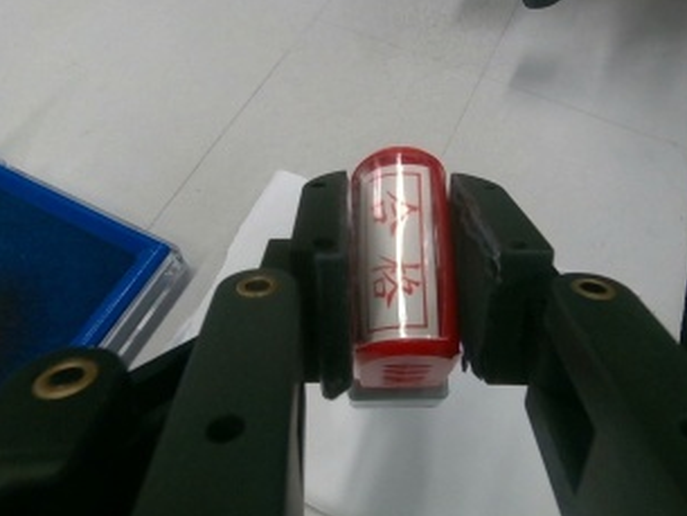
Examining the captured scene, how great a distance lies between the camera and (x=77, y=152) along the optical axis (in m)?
0.214

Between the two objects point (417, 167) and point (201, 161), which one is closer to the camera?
point (417, 167)

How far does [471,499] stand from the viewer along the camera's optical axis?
0.489 ft

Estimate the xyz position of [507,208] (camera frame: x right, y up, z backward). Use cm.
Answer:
(3.3, 1.0, -9.7)

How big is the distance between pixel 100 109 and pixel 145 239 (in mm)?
89

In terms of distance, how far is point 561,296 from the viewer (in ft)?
0.247

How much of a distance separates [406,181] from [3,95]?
0.216m

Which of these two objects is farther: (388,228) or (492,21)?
(492,21)

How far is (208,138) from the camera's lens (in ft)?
0.714

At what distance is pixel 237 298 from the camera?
0.077 meters

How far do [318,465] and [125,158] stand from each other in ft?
0.490

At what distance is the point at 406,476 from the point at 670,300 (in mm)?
122

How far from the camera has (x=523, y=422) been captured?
16.0 centimetres

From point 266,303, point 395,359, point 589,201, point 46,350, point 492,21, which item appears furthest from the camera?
point 492,21

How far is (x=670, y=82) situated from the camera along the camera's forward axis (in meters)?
0.239

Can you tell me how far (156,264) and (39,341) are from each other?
0.043 m

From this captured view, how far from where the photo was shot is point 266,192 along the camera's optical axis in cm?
20.2

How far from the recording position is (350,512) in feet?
0.484

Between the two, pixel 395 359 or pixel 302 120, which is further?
pixel 302 120

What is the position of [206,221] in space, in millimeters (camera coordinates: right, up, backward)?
(-54, 14, -197)

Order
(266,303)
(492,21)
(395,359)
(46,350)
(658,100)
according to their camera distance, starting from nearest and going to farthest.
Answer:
(266,303)
(395,359)
(46,350)
(658,100)
(492,21)

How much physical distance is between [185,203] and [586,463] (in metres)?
0.175

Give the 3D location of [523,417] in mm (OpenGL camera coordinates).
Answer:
(60, -54, -160)
